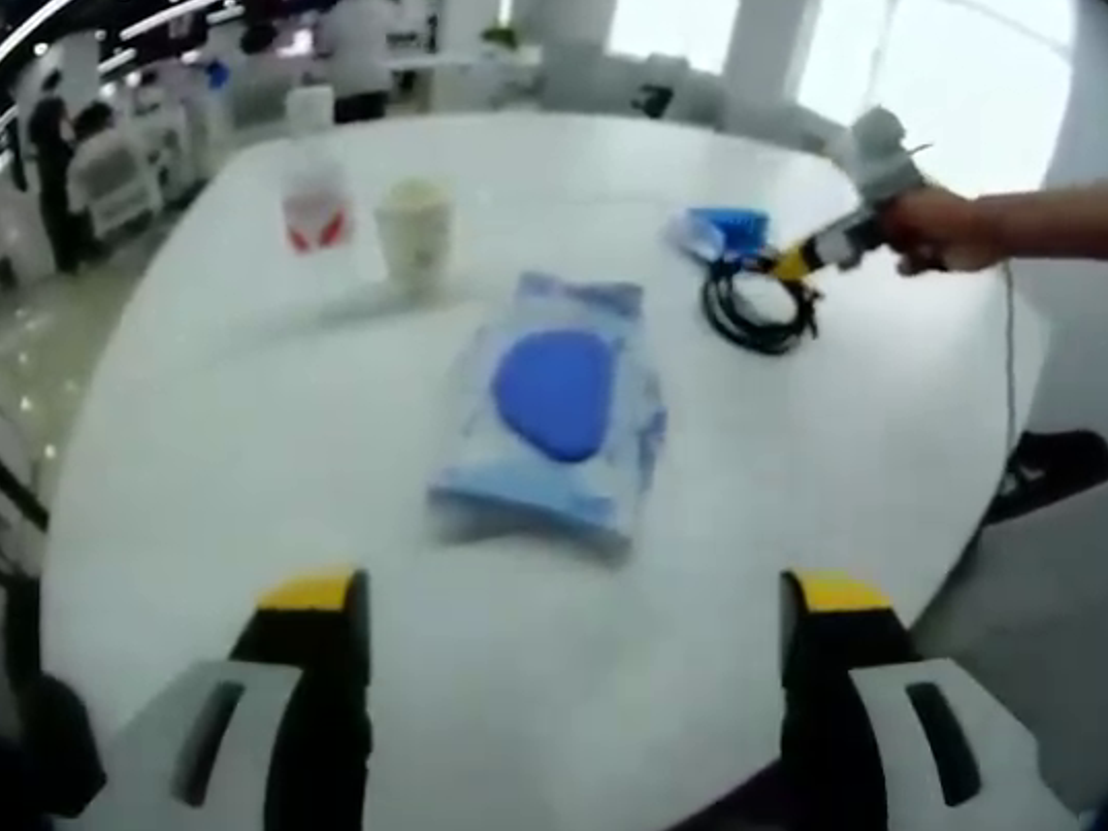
Question: Can the hand, opened 70 millimeters, get around the small blue tissue pack near (x=558, y=431)?
A. Yes B. No
Answer: B

Question: What's the camera's distance to the small blue tissue pack near (x=558, y=431)?
A. 102 millimeters B. 159 millimeters C. 247 millimeters
Answer: C

Question: Calculate the distance from the paper cup near (x=411, y=215) to the small blue tissue pack near (x=558, y=431).
A. 386 millimeters B. 186 millimeters C. 89 millimeters
Answer: B

Question: Tell me the distance from the camera to the paper cup near (x=411, y=215).
A. 280 millimeters B. 169 millimeters
Answer: A

